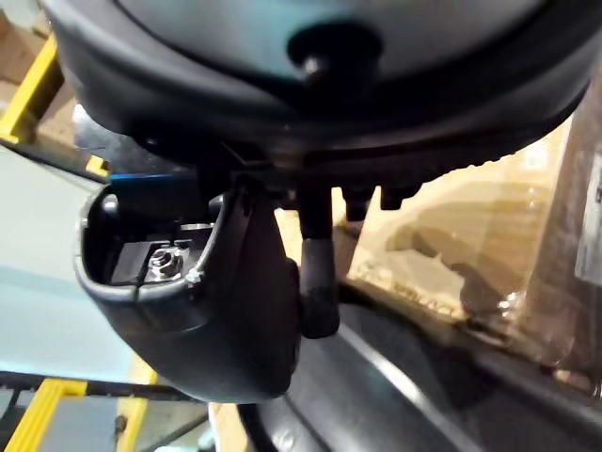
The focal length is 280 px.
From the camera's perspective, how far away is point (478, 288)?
0.457ft

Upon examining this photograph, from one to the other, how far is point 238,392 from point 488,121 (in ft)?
0.28

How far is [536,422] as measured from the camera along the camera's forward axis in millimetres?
108

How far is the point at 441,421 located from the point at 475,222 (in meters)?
0.10

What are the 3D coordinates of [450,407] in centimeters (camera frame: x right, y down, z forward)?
(6.6, 8.2, 13.2)

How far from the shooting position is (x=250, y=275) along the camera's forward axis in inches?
2.54

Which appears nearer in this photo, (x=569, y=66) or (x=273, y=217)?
(x=569, y=66)

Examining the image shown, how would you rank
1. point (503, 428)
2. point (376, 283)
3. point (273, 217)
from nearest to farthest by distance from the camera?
1. point (273, 217)
2. point (503, 428)
3. point (376, 283)

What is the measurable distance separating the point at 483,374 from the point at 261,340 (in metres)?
0.11

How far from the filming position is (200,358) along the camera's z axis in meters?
0.06

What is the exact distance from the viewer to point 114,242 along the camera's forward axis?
62 mm

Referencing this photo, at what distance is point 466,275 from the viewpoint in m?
0.14

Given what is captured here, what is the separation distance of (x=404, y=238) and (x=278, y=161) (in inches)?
5.56

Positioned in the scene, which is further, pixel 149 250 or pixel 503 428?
pixel 503 428

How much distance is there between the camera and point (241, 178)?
66 mm

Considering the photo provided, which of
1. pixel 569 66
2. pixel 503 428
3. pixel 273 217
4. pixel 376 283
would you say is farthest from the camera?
pixel 376 283

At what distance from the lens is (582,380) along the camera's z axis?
4.43 inches

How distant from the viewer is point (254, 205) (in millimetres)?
67

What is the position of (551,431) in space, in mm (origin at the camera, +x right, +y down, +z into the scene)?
(91, 75, 104)

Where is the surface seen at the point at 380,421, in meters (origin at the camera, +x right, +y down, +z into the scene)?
(0.039, 0.103, 0.154)

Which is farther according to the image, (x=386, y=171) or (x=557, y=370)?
(x=557, y=370)

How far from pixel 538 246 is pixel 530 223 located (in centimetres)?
1.1

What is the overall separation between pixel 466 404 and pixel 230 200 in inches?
5.46
